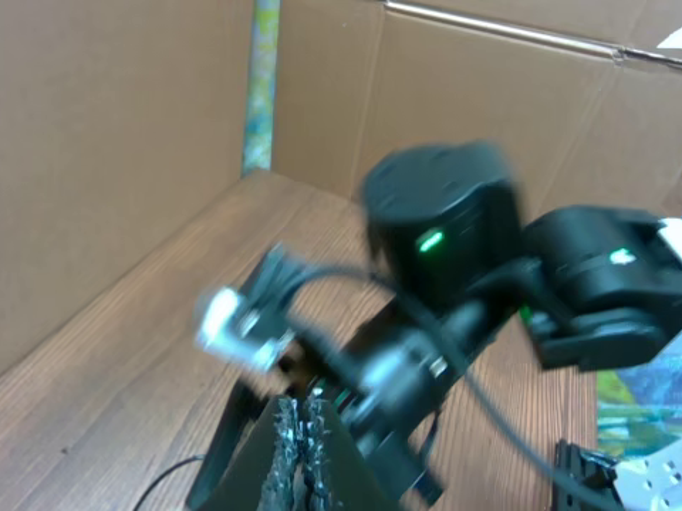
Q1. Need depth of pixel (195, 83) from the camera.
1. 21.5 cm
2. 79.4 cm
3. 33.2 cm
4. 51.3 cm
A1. 2

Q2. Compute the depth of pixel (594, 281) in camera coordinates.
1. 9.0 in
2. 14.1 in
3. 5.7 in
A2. 1

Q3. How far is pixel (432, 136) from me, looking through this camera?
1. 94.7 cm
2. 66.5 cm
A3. 1

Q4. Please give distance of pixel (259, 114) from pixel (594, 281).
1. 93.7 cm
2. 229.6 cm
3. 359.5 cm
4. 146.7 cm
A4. 1

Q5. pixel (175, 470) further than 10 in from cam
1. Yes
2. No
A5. 1

